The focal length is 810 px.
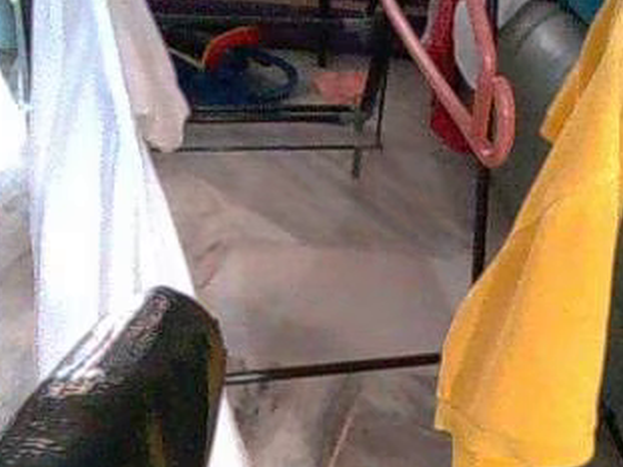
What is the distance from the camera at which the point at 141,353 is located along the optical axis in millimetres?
81

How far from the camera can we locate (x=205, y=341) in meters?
0.09

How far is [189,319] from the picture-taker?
0.09 metres

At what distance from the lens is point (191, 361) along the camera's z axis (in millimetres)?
87

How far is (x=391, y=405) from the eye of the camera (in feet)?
3.52

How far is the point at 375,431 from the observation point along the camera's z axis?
103.6 cm

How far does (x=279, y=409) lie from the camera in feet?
3.50

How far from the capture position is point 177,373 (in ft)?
0.27

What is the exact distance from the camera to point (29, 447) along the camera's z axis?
0.07 metres
